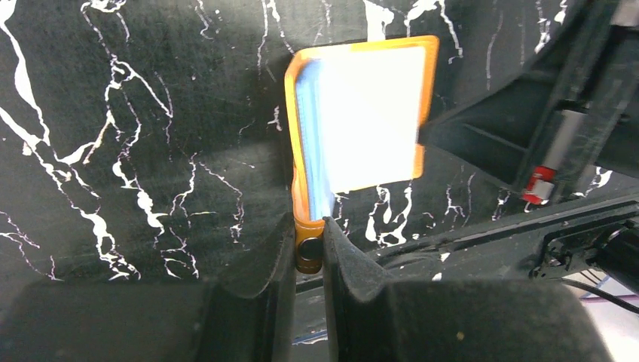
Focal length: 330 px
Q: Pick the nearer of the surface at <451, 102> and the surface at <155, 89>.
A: the surface at <155, 89>
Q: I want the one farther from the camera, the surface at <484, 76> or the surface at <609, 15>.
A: the surface at <484, 76>
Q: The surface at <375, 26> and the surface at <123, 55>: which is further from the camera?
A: the surface at <375, 26>
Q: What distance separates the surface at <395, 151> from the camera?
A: 22.8 cm
